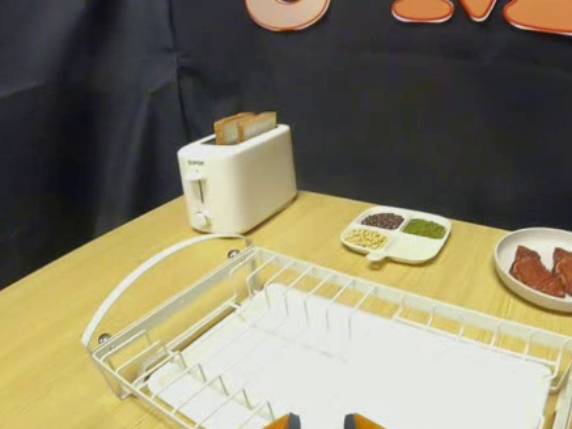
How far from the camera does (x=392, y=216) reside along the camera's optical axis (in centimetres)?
70.9

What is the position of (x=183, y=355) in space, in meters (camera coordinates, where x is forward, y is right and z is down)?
(0.423, -0.111, 0.169)

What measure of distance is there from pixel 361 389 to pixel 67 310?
422 mm

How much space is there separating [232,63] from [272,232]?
1.803ft

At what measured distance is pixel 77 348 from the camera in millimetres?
452

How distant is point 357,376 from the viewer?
0.366 metres

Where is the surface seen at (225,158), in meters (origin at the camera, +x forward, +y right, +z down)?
(0.623, -0.089, -0.094)

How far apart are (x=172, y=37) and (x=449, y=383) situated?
1.101 metres

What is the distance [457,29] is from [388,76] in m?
0.175

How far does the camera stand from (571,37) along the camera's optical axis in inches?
19.95

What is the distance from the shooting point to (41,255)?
1.000 m

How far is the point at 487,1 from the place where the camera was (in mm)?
568

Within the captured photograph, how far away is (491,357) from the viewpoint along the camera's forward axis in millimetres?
358

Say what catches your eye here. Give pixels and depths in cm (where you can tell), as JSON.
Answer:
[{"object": "wooden table", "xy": [30, 385], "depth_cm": 38.8}, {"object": "white wire dish rack", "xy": [202, 334]}]

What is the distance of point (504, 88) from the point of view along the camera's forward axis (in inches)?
24.52

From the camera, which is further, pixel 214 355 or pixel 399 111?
pixel 399 111

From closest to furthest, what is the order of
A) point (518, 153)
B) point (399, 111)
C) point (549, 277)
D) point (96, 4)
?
point (549, 277)
point (518, 153)
point (399, 111)
point (96, 4)

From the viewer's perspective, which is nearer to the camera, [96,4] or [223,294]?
[223,294]
